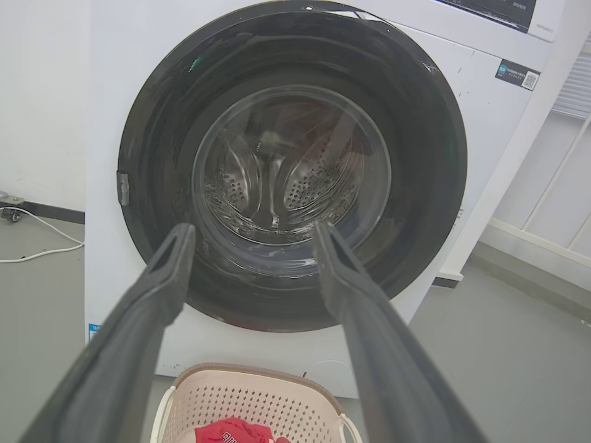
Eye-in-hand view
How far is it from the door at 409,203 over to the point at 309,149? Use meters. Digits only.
0.171
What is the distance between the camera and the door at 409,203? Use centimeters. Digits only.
47.6
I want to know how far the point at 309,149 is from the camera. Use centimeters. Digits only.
48.0
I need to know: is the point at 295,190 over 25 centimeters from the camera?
Yep
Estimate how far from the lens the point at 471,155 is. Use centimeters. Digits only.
47.9
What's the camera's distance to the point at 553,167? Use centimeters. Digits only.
165.0
